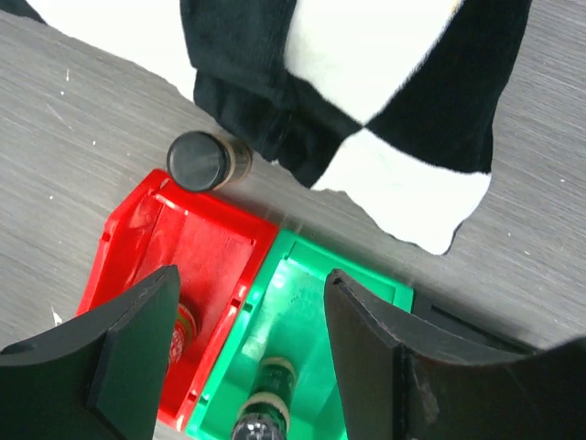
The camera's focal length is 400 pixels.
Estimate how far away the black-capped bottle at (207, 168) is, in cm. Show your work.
Physical span ≈ 3.6 cm
Edges: (204, 191), (213, 135)
Span in pixels = sqrt((213 - 204)^2 + (191 - 135)^2) = 57 px
Depth = focal length * physical span / span in pixels = 400 * 3.6 / 57 = 25.3 cm
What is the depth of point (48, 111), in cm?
38.0
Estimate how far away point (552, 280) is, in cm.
33.2
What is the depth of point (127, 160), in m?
0.376
